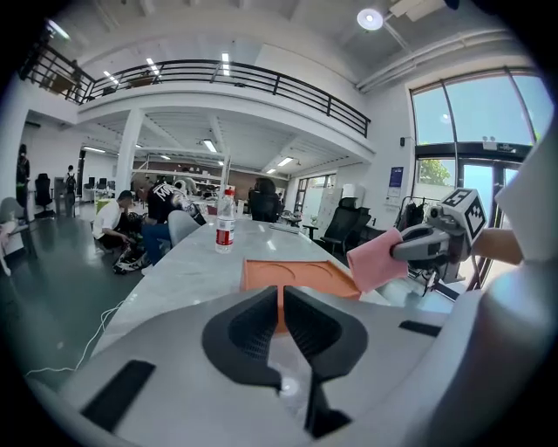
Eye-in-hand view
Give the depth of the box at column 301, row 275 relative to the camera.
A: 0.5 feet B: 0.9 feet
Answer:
B
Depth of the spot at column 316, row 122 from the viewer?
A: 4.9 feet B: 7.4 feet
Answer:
B
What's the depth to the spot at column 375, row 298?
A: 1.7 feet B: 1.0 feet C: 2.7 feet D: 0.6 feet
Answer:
B
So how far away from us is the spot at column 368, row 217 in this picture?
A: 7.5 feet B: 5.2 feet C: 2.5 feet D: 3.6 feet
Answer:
A
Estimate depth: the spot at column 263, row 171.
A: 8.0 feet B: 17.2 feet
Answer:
B
